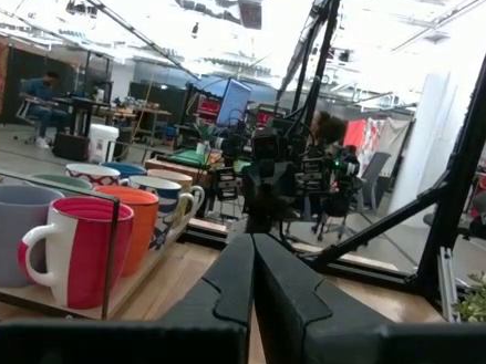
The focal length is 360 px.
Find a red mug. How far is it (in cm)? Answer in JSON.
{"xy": [76, 232], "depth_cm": 35.3}
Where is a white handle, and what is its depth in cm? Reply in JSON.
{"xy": [44, 230], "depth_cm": 34.8}
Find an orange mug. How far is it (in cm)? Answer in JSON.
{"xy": [143, 200], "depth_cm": 48.6}
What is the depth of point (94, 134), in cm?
444.1
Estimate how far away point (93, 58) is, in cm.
495.6
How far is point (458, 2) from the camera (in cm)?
406.5
